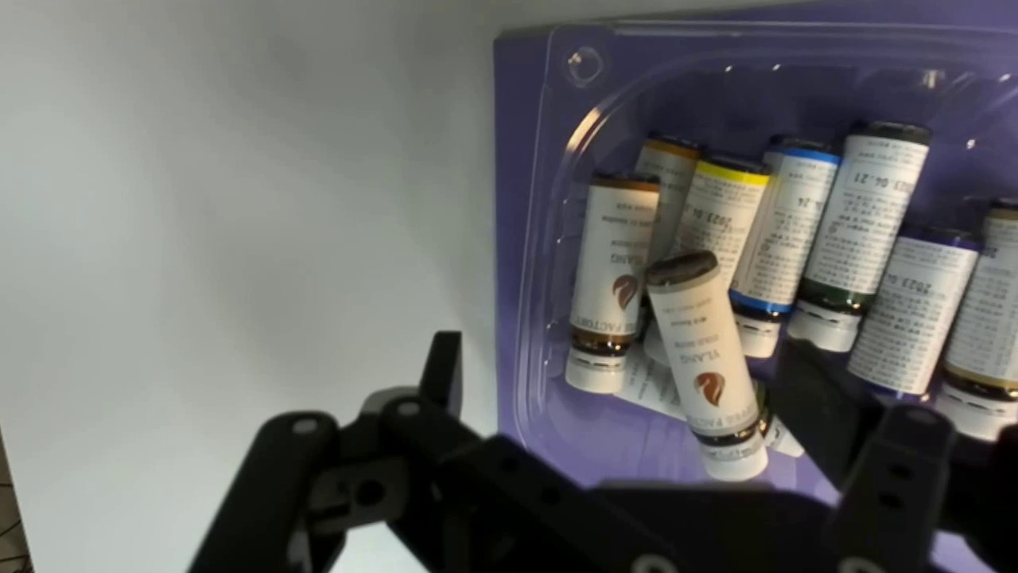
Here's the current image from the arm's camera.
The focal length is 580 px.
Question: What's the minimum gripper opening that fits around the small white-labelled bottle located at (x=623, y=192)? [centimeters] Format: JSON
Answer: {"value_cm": 2.3}

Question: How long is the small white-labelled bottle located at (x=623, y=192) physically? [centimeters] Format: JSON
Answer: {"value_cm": 7.8}

